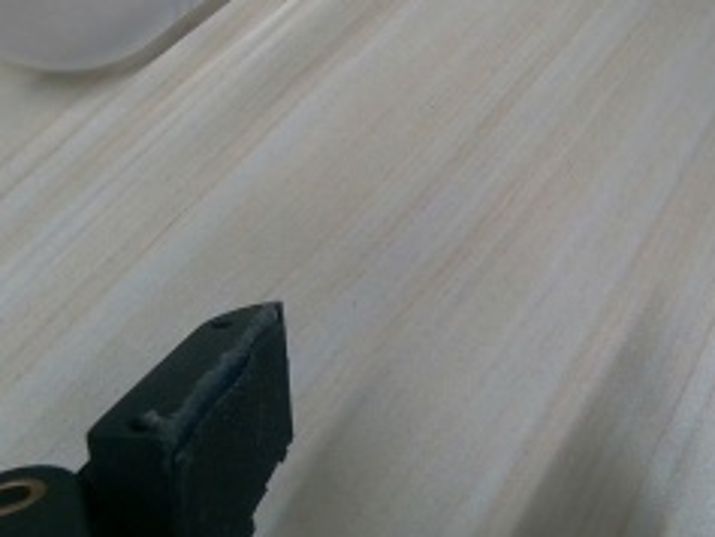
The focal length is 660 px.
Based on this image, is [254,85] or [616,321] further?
[254,85]

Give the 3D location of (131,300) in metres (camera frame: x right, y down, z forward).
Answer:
(-0.043, 0.006, 0.136)

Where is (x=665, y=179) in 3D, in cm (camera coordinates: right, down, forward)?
(7.2, -2.1, 14.5)

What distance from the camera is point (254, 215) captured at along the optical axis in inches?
5.66

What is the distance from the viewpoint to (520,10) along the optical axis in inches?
6.73

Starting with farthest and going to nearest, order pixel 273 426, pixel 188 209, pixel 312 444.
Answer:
pixel 188 209, pixel 312 444, pixel 273 426

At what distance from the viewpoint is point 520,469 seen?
0.117 metres

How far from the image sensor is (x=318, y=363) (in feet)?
0.421

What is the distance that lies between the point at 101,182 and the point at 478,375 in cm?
8.8

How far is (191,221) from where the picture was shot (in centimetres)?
14.4

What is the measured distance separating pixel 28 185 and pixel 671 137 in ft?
0.471

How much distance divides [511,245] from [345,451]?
5.5cm

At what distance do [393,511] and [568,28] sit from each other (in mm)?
128

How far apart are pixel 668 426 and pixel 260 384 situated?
3.24 inches

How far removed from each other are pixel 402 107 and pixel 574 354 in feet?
0.232

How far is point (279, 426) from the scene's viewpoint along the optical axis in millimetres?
89

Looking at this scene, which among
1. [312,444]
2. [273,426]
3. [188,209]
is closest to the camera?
[273,426]

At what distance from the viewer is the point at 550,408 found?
0.122 m

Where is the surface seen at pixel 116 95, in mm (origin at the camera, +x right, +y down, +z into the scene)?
(-53, -38, 159)

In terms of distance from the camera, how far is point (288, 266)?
0.453 feet

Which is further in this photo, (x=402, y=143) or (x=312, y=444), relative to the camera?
(x=402, y=143)

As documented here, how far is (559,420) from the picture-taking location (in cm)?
12.1

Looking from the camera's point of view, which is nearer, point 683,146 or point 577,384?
point 577,384
